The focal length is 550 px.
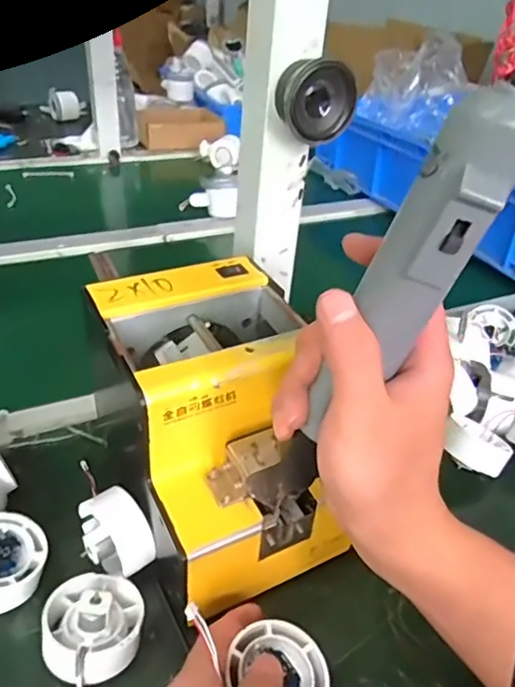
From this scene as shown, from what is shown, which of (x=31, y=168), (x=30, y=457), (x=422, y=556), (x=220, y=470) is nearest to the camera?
(x=422, y=556)

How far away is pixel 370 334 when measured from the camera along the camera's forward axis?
224mm

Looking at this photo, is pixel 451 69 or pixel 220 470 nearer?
pixel 220 470

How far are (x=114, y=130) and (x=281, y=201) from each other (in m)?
0.706

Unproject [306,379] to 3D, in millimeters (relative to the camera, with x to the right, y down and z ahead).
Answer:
(24, 17, 263)

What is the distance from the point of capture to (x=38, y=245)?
723mm

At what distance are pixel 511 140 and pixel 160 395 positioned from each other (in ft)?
0.652

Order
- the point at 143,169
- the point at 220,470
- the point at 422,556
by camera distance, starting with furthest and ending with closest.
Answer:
the point at 143,169
the point at 220,470
the point at 422,556

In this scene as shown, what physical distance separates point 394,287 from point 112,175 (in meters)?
0.955

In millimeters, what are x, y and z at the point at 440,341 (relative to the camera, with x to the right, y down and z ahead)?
(82, -1, 244)

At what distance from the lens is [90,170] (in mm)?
1067

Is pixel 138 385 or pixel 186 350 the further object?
pixel 186 350

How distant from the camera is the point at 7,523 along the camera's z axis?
348 millimetres

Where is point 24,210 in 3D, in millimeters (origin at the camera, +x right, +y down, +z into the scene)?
(-420, -240, 989)

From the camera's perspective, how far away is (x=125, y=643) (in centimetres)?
30.3

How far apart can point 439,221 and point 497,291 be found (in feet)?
2.037

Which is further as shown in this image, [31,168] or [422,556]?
[31,168]

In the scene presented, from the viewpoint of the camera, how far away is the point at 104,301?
350 mm

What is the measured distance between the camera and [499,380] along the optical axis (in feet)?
1.563

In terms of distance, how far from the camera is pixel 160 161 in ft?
3.656

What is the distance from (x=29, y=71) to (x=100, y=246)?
0.839 metres

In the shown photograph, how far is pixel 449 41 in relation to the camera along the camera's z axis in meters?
0.997

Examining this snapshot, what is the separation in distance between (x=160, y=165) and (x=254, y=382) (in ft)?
3.006
